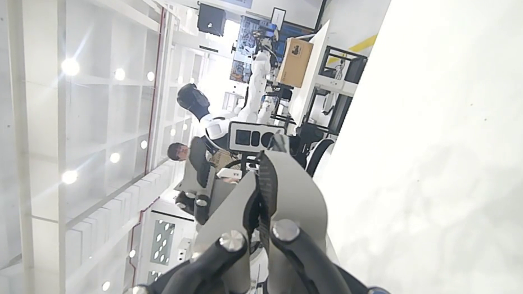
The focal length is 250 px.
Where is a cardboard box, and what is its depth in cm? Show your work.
Location: (298, 50)
Edge pixels: (288, 84), (301, 40)
Apparent size = √((301 − 288)² + (84 − 40)²) = 46 px
Real size ≈ 29.6 cm
Distance from the camera = focal length × real size ÷ apparent size = 250 × 29.6 ÷ 46 = 160.9 cm
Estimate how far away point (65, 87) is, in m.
3.271
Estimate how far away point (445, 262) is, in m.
0.239
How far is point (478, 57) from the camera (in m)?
0.249
